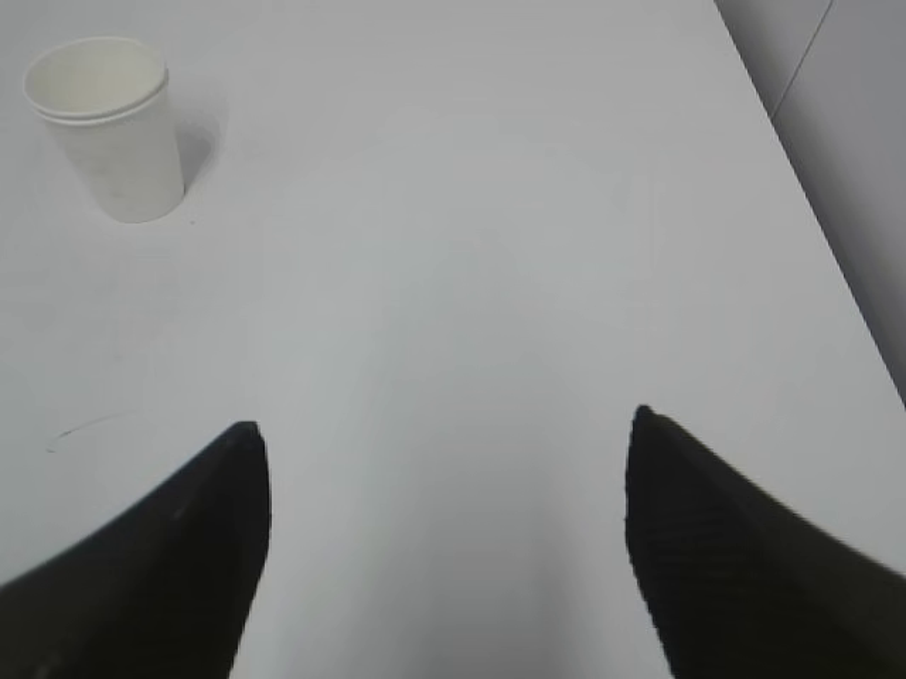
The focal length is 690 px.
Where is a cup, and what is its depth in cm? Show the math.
Location: (112, 128)
Edges: (68, 159), (168, 89)
Apparent span = √((168 - 68)² + (159 - 89)²) = 122 px
Actual span ≈ 6.6 cm
Distance from the camera = focal length × actual span / apparent span = 690 × 6.6 / 122 = 37.3 cm
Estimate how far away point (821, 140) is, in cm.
54.5
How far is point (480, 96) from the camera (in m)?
0.541
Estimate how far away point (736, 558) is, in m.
0.084
